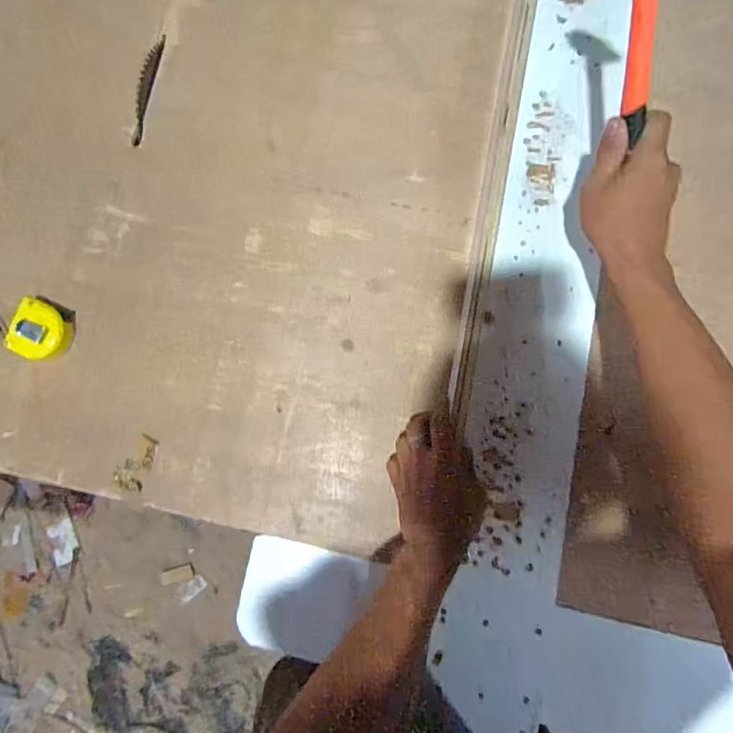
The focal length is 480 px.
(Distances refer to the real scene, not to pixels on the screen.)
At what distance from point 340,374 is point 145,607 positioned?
1.180 meters

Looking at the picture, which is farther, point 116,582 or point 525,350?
point 116,582

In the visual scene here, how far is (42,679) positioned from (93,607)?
23.1 centimetres

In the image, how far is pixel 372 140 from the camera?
589 mm

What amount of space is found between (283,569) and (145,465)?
0.202 m

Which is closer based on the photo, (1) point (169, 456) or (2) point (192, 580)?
(1) point (169, 456)

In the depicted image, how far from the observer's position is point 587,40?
0.571 m

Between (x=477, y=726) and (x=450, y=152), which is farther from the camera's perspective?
(x=450, y=152)

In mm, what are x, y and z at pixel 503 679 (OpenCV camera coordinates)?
(140, 321, 526)

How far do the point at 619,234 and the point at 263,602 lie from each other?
52.8 cm

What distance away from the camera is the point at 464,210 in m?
0.580

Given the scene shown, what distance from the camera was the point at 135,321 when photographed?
0.579 metres

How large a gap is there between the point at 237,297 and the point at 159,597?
3.721 ft

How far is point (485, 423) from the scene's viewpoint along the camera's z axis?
1.789 ft

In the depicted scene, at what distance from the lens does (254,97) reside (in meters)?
0.591

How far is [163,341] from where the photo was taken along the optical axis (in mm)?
578

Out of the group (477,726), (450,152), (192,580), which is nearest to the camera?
(477,726)

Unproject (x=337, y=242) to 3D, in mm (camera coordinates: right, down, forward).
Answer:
(-37, -154, 582)

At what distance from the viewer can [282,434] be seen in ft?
1.865

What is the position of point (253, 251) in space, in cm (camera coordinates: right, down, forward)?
(-14.1, -14.4, 58.6)

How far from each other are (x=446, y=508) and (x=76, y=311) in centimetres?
48.9

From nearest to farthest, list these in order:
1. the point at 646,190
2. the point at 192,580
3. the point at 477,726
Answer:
the point at 646,190 → the point at 477,726 → the point at 192,580

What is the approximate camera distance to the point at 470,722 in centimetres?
51.6
